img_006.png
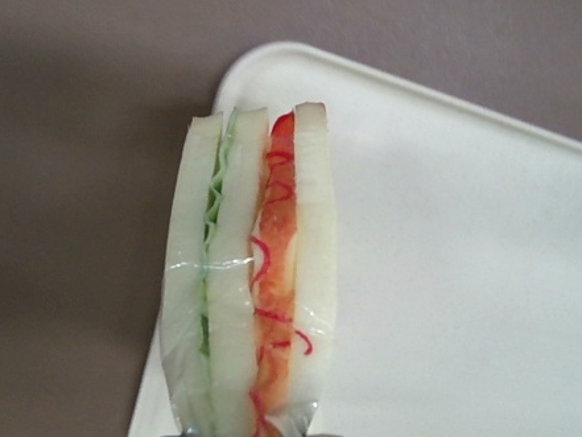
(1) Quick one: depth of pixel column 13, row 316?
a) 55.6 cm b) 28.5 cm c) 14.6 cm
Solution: b) 28.5 cm
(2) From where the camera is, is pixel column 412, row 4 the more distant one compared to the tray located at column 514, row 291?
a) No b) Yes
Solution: a) No
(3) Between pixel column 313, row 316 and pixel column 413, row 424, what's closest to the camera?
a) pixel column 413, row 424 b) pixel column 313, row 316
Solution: b) pixel column 313, row 316
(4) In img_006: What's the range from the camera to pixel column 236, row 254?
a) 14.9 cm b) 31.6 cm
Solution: a) 14.9 cm
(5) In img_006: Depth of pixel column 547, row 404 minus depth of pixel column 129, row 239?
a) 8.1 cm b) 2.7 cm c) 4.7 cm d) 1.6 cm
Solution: c) 4.7 cm
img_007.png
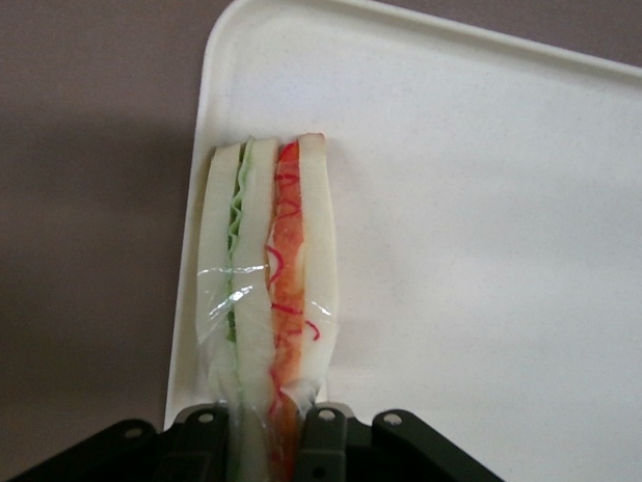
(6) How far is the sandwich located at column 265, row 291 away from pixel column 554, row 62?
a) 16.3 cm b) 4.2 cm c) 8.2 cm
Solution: a) 16.3 cm
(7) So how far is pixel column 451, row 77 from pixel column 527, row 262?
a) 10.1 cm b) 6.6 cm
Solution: a) 10.1 cm
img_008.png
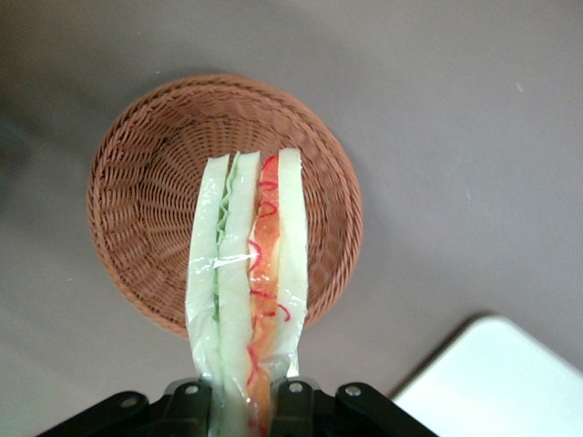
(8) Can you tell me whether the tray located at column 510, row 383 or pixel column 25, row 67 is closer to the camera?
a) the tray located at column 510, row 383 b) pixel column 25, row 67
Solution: b) pixel column 25, row 67
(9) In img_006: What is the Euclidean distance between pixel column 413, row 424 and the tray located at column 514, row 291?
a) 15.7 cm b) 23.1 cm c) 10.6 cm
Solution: c) 10.6 cm
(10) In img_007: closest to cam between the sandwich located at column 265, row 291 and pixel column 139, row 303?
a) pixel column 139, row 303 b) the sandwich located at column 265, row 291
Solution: b) the sandwich located at column 265, row 291
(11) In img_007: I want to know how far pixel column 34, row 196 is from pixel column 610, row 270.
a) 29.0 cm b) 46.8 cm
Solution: a) 29.0 cm
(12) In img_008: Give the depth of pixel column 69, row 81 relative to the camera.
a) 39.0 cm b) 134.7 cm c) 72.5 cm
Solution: a) 39.0 cm
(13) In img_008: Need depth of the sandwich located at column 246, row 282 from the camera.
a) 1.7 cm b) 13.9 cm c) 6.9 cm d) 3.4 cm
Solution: b) 13.9 cm
